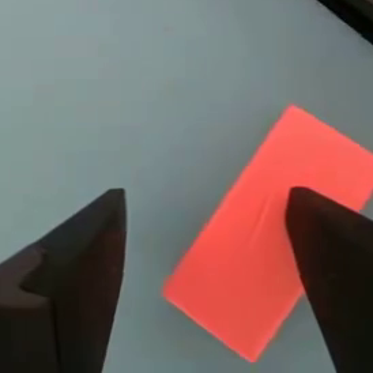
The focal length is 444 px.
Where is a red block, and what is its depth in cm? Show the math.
Pixel: (278, 231)
Opposite edges: (206, 328), (340, 134)
Apparent span = √((340 − 206)² + (328 − 134)²) = 236 px
Physical span ≈ 5.5 cm
Distance = focal length × physical span ÷ apparent span = 444 × 5.5 ÷ 236 = 10.3 cm
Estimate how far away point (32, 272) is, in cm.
6.4
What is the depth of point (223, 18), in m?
0.121
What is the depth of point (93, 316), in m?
0.076
